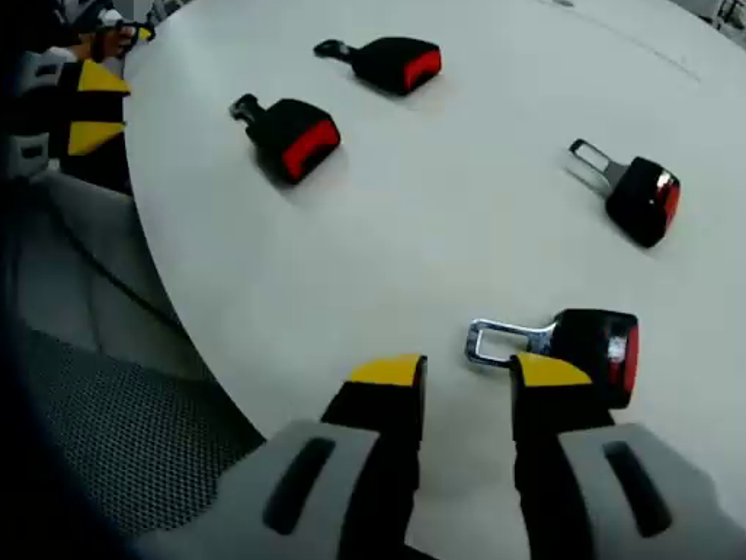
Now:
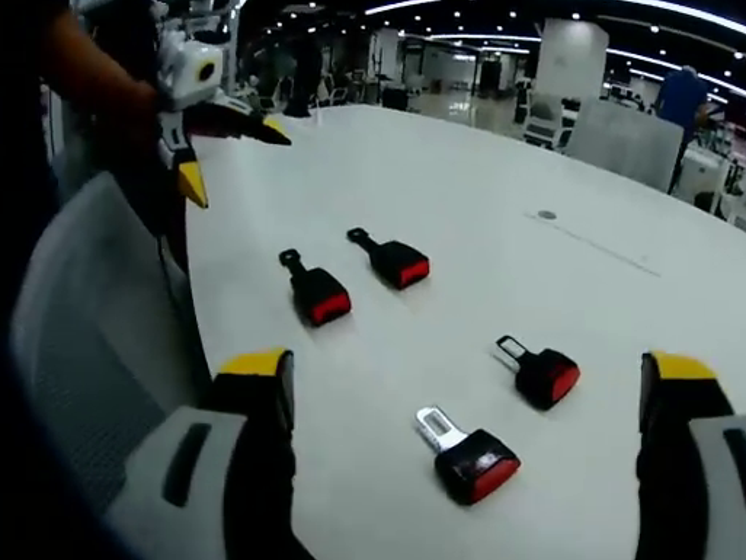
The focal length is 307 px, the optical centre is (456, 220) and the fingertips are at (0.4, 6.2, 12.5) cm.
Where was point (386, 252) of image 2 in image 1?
[375, 50]
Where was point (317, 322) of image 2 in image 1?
[294, 176]
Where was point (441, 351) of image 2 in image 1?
[489, 163]
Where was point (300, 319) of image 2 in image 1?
[269, 179]
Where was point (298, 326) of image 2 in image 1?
[269, 189]
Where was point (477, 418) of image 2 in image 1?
[576, 269]
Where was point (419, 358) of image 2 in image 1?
[459, 179]
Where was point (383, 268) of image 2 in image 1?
[374, 74]
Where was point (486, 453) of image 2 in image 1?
[609, 338]
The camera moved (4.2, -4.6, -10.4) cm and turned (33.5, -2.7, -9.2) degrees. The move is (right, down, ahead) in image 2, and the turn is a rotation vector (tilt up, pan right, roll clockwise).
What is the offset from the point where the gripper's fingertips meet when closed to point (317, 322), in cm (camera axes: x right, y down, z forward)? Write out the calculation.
Same point in image 1: (294, 176)
Lens distortion: too large to triangulate
Estimated depth ≈ 28.0 cm
Right of the camera ≈ -14.3 cm
Down from the camera ≈ 10.5 cm
From the fingertips = (right, down, depth) - fingertips = (-14.3, 10.5, 28.0) - (0.4, 6.2, 12.5) = (-14.7, 4.3, 15.5) cm
Would closing now pinch that exact spot? no
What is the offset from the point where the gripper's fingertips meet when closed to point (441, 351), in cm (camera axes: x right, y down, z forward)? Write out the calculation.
Same point in image 1: (489, 163)
Lens distortion: small
With the camera's turn undone = (489, 163) rotated by (-33.5, 2.7, 9.2) degrees = (501, 358)
Disparity in x = 501 - 441 = 60 px
Pixels from centre = 501 - 456 = 45 px
Depth = (focal length × move right - pixels from centre × move ahead) / disparity = (307 × 4.2 - 45 × (-10.4)) / 60 = (1289.4 - (-468)) / 60 = 1757.4 / 60 = 29.3 cm
Right of the camera ≈ -1.6 cm
Down from the camera ≈ 13.4 cm
From the fingertips = (right, down, depth) - fingertips = (-1.6, 13.4, 29.3) - (0.4, 6.2, 12.5) = (-2.0, 7.2, 16.8) cm
Would closing now pinch that exact spot? no
